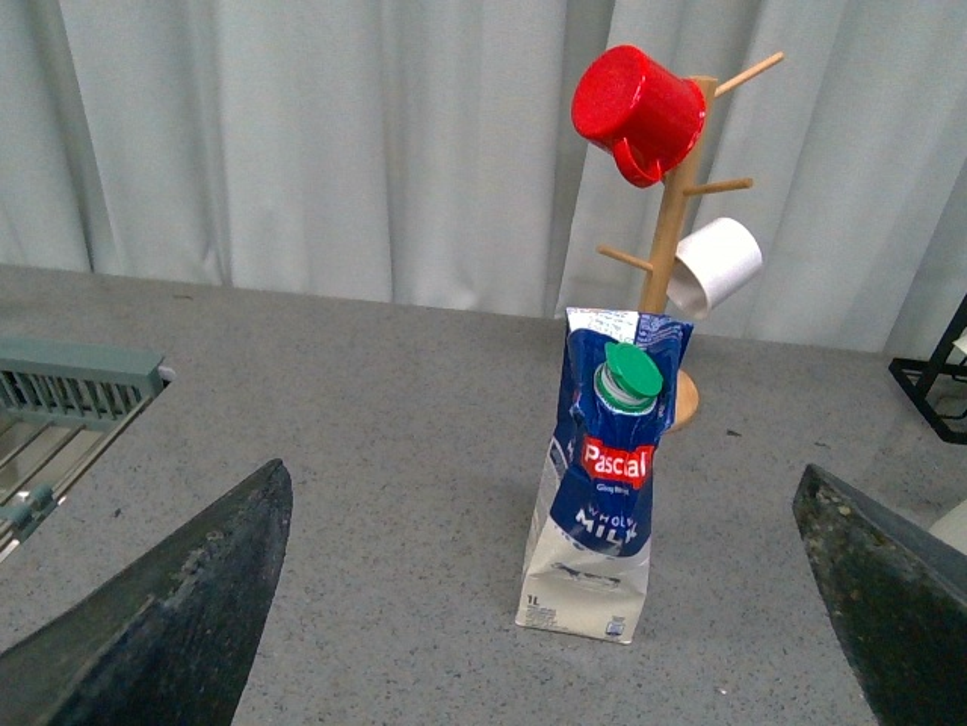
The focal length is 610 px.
In image terms, the vertical direction the milk carton at [590, 543] must move to reach the red mug is up.
The correct sideways move for the gripper to avoid the milk carton at [590, 543] is to the left.
To line up with the gripper, the red mug should be shifted sideways, as seen in the image, to the left.
